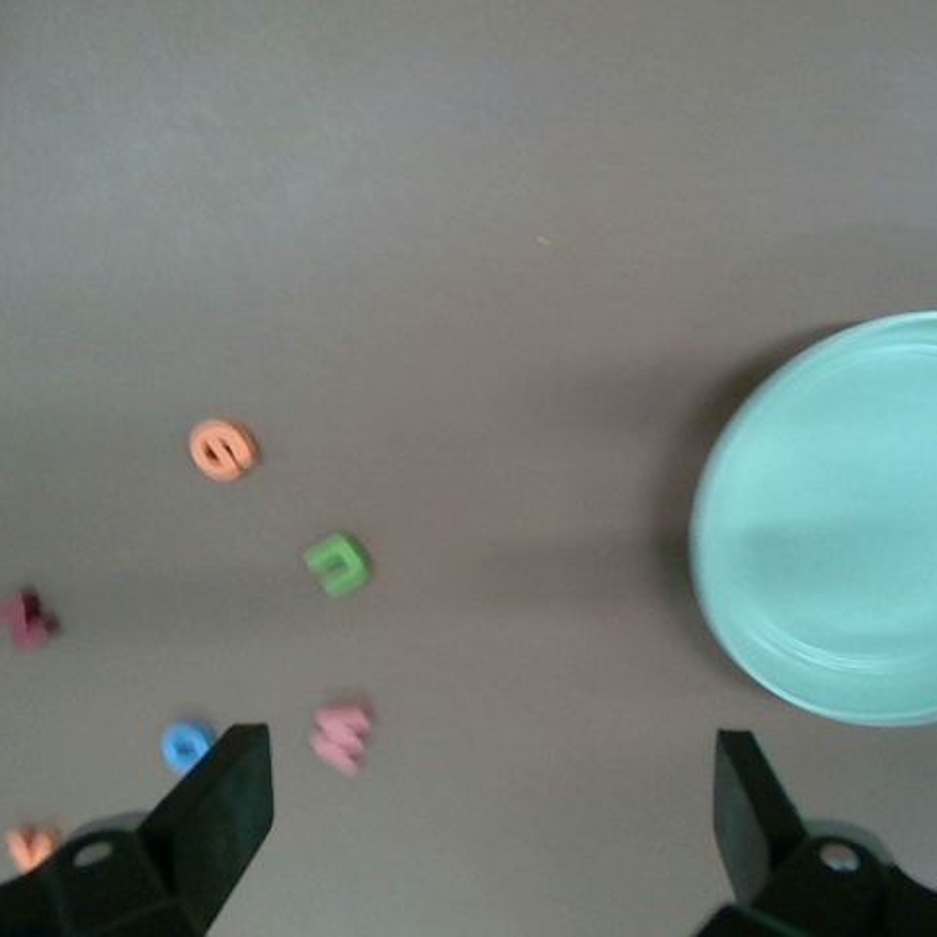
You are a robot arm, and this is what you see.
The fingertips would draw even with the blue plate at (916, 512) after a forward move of 197 mm.
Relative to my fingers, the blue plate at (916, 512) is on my right.
